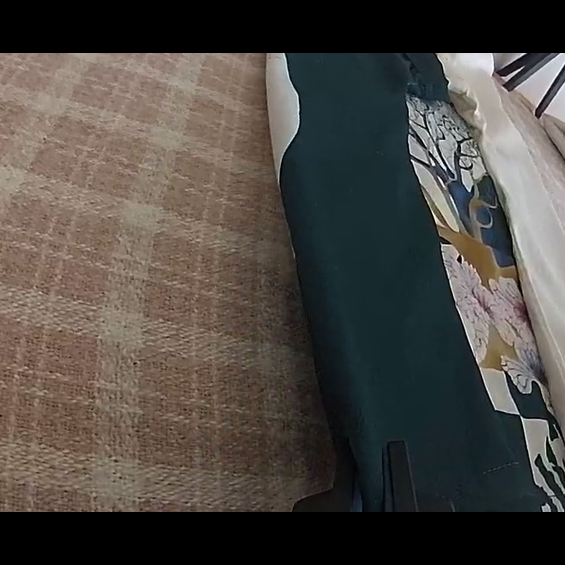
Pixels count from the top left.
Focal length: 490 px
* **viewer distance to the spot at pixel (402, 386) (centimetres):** 15.4
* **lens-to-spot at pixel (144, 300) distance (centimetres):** 13.2
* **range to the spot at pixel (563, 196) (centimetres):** 43.2
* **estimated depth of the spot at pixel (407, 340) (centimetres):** 16.7
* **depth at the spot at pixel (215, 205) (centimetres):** 16.4
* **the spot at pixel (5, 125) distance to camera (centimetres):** 13.7
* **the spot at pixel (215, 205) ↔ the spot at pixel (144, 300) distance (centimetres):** 4.7
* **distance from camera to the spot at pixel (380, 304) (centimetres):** 17.0
